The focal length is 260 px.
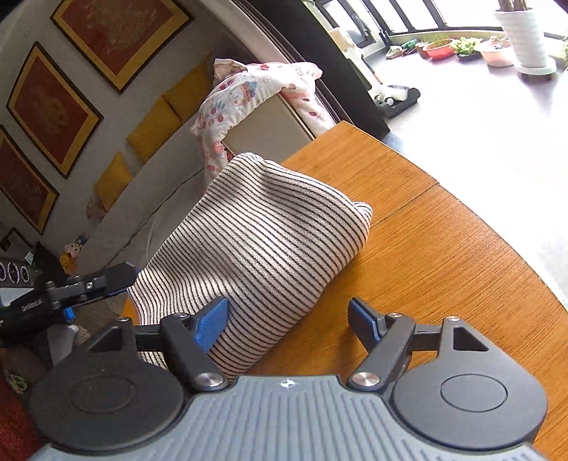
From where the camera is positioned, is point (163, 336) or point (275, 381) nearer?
point (275, 381)

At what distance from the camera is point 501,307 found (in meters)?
0.10

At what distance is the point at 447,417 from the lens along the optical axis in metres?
0.04

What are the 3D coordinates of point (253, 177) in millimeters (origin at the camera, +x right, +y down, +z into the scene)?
(-25, -47, 195)

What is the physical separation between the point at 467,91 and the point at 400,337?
1814 millimetres

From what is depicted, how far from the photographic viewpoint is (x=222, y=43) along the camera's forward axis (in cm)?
111.0

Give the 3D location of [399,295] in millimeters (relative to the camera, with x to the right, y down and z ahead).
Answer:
(69, 34, 152)

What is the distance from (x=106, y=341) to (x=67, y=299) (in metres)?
0.12

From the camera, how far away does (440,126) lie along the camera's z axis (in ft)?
3.78

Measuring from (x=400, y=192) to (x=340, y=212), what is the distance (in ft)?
0.30

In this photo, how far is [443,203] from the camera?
17.2 cm

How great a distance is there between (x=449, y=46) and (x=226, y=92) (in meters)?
2.14

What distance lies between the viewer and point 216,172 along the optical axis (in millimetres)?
823

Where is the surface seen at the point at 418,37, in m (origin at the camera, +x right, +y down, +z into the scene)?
(1.493, -2.306, 2.077)

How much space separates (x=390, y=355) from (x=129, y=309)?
560 millimetres

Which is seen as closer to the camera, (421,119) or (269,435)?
(269,435)

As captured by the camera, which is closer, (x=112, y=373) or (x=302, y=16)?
(x=112, y=373)

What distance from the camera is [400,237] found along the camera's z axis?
0.18 m

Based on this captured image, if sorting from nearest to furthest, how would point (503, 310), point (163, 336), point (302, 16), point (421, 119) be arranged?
point (163, 336), point (503, 310), point (302, 16), point (421, 119)

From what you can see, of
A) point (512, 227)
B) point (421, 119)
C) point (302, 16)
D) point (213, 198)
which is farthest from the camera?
point (421, 119)

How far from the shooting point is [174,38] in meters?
1.16

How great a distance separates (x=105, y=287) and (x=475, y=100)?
5.693ft

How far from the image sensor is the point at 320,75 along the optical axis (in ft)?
2.58
